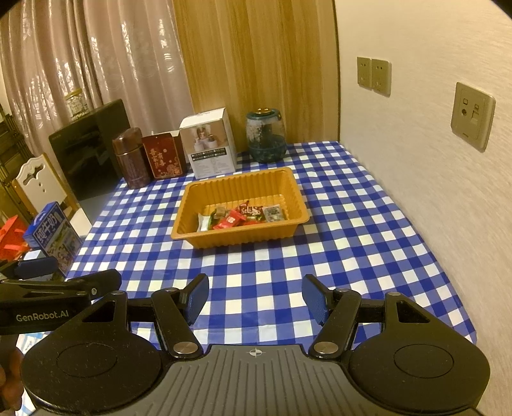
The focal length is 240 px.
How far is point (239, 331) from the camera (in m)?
0.352
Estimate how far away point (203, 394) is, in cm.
4.1
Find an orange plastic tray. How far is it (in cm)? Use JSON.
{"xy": [271, 187], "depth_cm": 60.9}
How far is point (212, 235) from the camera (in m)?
0.446
